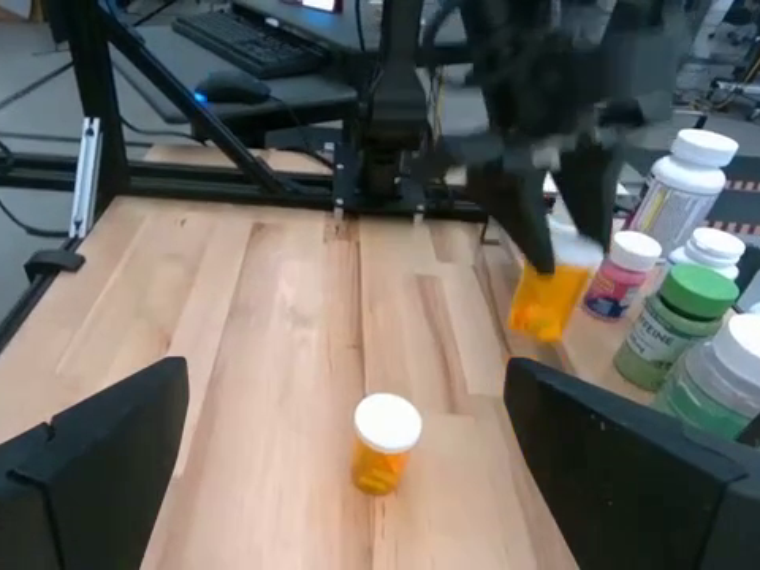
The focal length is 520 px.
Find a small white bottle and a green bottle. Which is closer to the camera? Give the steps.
Small white bottle: at (711, 250), depth ≈ 42.4 cm
Green bottle: at (680, 319), depth ≈ 37.6 cm
Compare the depths: 37.6 < 42.4
Closer: green bottle
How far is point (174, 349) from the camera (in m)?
0.487
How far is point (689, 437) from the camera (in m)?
0.069
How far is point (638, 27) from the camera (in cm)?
27.2
